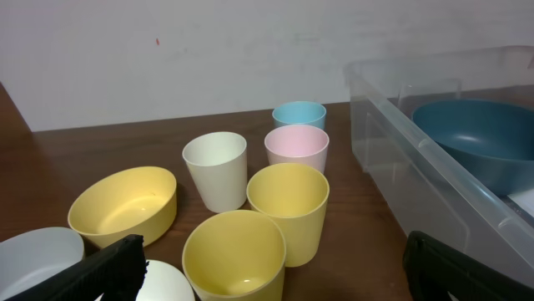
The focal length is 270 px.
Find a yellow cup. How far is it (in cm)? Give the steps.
Pixel: (288, 188)
Edge pixels: (272, 165), (318, 243)
Apparent size = √((318 − 272)² + (243 − 165)²) = 91 px
Real size ≈ 9.0 cm
Distance = focal length × real size / apparent size = 270 × 9.0 / 91 = 26.7 cm
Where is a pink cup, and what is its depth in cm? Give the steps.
Pixel: (297, 142)
Edge pixels: (264, 140), (326, 150)
Apparent size = √((326 − 264)² + (150 − 140)²) = 63 px
Real size ≈ 7.7 cm
Distance = focal length × real size / apparent size = 270 × 7.7 / 63 = 33.0 cm
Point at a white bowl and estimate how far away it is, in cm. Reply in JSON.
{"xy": [43, 251], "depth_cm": 28.9}
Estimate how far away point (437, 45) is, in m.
0.55
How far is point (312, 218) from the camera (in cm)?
23.0
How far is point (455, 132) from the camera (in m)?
0.40
